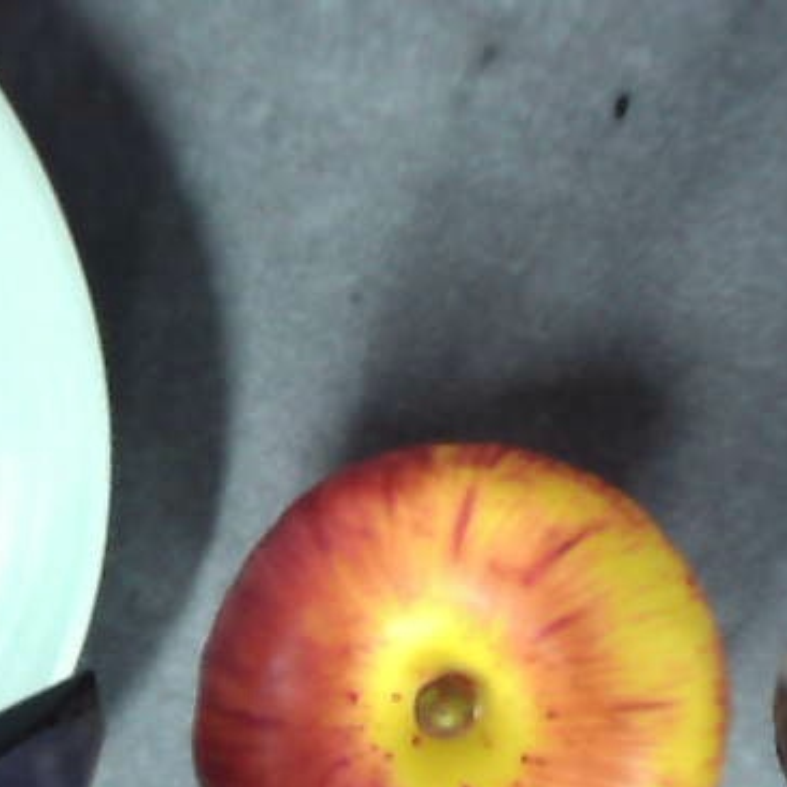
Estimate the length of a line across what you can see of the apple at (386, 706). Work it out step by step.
Actual span: about 6.5 cm
Opposite edges: (198, 706), (727, 706)
Span in the image = 727 - 198 = 529 px
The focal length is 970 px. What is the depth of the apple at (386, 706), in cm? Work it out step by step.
Distance from the camera = focal length * actual span / span in the image = 970 * 6.5 / 529 = 11.9 cm
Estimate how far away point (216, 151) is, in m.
0.17
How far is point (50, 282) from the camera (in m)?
0.16
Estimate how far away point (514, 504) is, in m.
0.12
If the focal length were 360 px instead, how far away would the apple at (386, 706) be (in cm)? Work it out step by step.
Distance from the camera = focal length * actual span / span in the image = 360 * 6.5 / 529 = 4.4 cm
